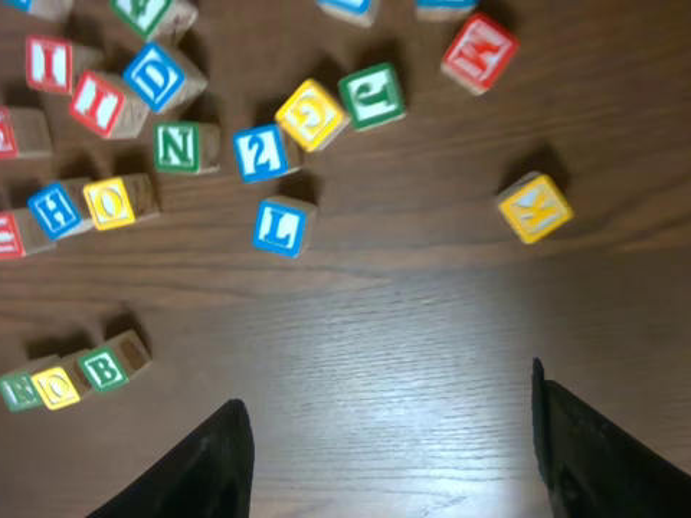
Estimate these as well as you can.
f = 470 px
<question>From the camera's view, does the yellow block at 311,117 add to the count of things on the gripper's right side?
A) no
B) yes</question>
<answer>A</answer>
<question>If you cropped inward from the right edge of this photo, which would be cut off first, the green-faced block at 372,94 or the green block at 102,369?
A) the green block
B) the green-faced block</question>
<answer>B</answer>
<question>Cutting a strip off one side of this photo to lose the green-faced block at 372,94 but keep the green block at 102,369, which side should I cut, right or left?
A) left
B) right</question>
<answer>B</answer>
